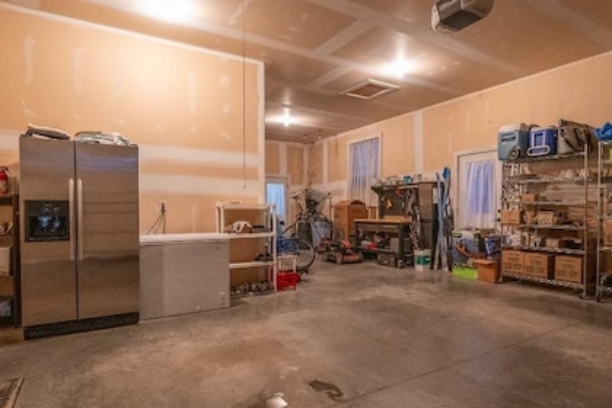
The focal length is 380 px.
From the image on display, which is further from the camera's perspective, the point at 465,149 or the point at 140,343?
the point at 465,149

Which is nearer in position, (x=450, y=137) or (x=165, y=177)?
(x=165, y=177)

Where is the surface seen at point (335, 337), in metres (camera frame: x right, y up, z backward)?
(0.29, -1.23, -3.39)

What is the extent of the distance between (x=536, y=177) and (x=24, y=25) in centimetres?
681

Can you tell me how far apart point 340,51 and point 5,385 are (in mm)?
4852

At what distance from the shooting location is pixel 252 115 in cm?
563

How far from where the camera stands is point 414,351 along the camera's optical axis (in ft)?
9.74

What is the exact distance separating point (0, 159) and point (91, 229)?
1361mm

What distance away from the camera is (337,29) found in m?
4.59

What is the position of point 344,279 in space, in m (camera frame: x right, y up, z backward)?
(0.70, -1.30, -6.38)

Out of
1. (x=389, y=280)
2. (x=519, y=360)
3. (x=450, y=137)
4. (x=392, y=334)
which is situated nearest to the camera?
(x=519, y=360)

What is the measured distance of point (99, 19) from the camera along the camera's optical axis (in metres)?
4.57

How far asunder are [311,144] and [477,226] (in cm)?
636

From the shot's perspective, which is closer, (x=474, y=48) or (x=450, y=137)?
(x=474, y=48)

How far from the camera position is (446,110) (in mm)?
7412

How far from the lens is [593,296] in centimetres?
465

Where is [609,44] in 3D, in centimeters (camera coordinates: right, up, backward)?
(402, 210, -467)

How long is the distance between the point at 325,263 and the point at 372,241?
45.9 inches

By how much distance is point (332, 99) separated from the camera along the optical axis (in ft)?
24.6

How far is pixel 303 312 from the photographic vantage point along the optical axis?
4.25 m

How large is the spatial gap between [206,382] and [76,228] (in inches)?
84.5

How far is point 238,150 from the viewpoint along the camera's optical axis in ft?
18.1

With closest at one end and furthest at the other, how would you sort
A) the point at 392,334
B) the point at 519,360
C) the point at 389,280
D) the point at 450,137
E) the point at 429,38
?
the point at 519,360 < the point at 392,334 < the point at 429,38 < the point at 389,280 < the point at 450,137
